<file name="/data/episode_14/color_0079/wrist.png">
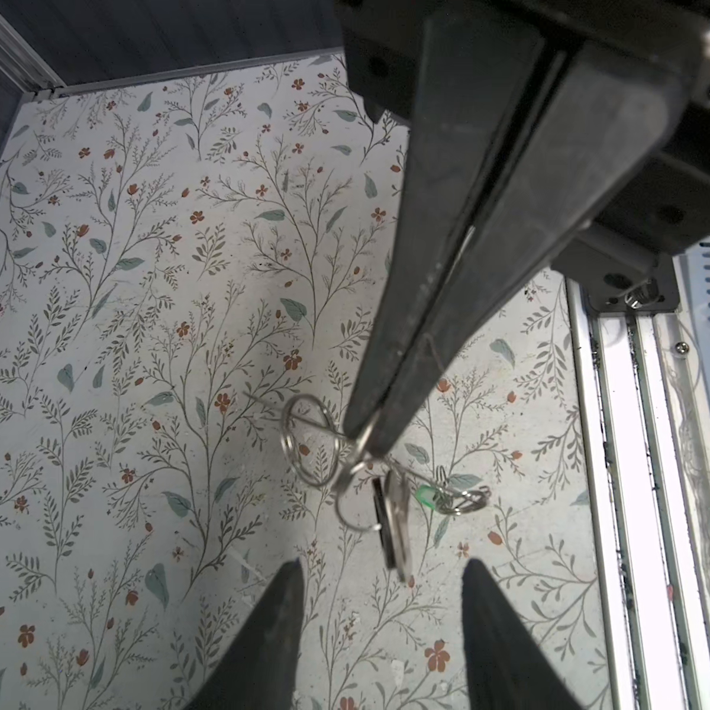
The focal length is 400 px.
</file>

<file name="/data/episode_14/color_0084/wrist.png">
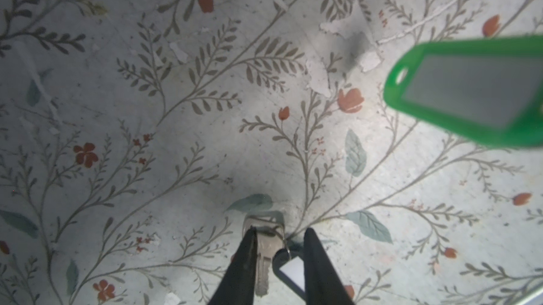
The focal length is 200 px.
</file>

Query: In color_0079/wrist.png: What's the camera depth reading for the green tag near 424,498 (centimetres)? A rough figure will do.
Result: Roughly 32 cm from the viewpoint.
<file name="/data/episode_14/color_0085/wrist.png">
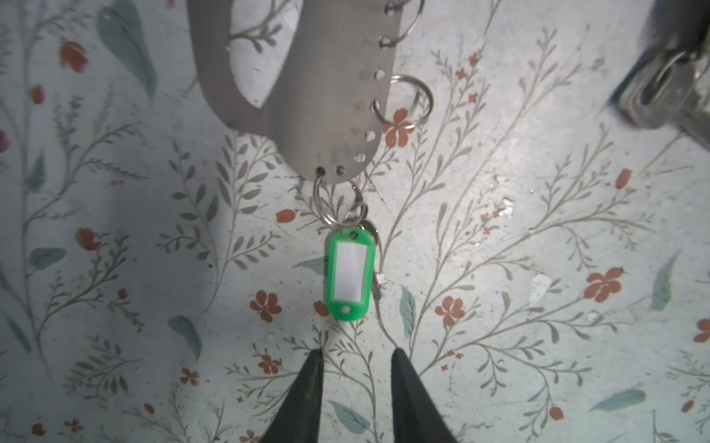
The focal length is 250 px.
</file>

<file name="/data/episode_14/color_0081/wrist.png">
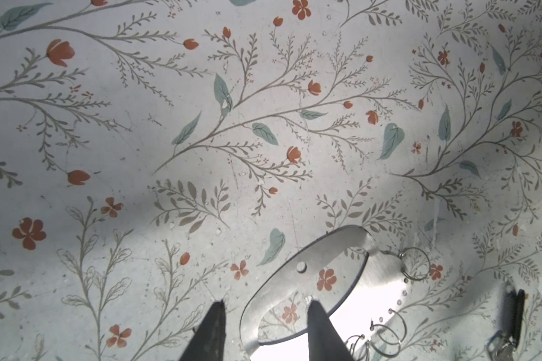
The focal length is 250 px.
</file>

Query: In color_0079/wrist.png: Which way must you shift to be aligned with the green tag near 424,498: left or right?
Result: Should be right.
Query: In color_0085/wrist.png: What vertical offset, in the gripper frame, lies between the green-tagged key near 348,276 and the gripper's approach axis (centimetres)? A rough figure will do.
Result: Jog 1 cm up.
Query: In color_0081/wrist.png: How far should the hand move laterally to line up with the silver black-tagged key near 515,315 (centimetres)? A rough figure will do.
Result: Looks like 23 cm to the right.
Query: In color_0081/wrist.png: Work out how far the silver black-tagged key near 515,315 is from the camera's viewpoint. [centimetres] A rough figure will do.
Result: 23 cm.
